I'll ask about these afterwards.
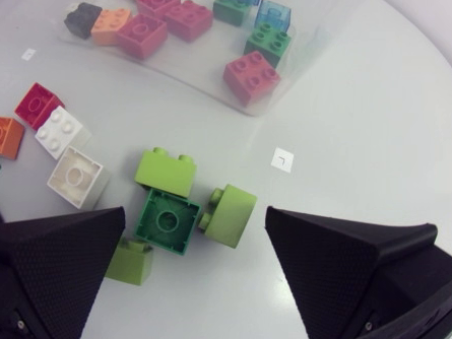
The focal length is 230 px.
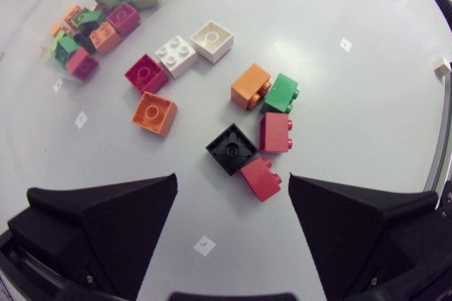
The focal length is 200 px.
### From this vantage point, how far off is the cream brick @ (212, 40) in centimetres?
19.0 cm

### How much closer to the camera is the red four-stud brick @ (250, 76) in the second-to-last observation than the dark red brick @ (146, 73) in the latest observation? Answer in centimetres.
5.6 cm

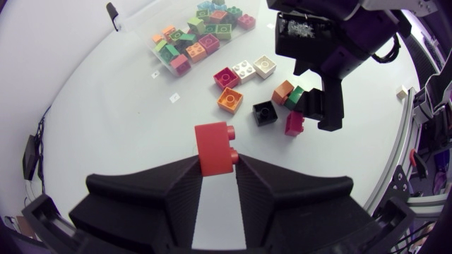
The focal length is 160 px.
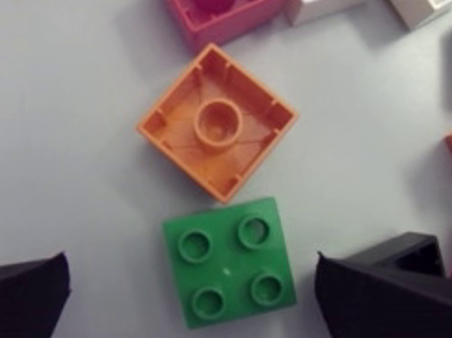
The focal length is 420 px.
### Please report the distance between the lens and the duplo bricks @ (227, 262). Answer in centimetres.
11.1 cm

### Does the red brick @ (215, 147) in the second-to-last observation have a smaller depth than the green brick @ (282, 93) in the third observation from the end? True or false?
true

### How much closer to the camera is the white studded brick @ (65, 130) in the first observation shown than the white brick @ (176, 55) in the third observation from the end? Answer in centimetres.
3.9 cm

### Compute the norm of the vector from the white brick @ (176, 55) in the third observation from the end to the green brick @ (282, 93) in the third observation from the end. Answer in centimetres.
10.7 cm

